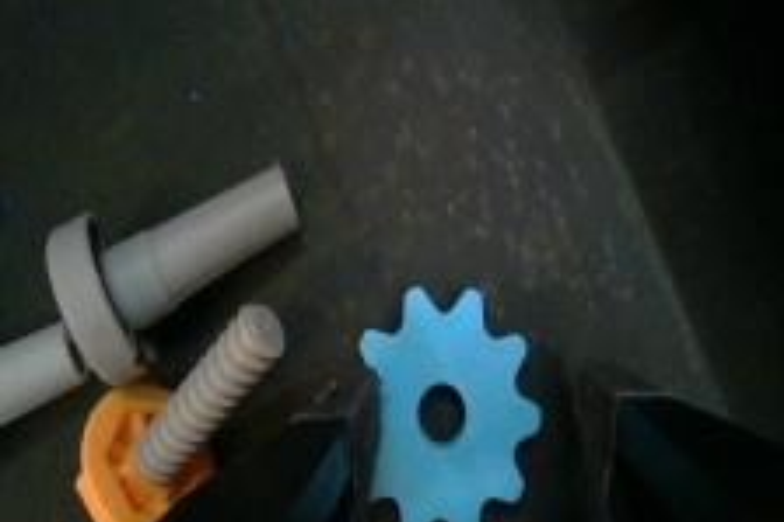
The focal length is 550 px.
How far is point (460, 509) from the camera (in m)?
0.145
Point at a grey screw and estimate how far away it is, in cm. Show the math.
Pixel: (250, 345)
Edges: (143, 474), (273, 317)
Apparent span = sqrt((273 - 143)^2 + (474 - 317)^2) = 204 px
Physical span: about 4.5 cm
Depth = focal length * physical span / apparent span = 550 * 4.5 / 204 = 12.1 cm
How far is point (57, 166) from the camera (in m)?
0.147
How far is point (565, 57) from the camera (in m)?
0.152
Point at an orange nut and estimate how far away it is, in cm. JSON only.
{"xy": [117, 495], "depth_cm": 12.4}
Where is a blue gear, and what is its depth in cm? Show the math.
Pixel: (428, 481)
Edges: (384, 419), (538, 408)
Apparent span = sqrt((538 - 384)^2 + (419 - 408)^2) = 154 px
Physical span: about 4.0 cm
Depth = focal length * physical span / apparent span = 550 * 4.0 / 154 = 14.3 cm
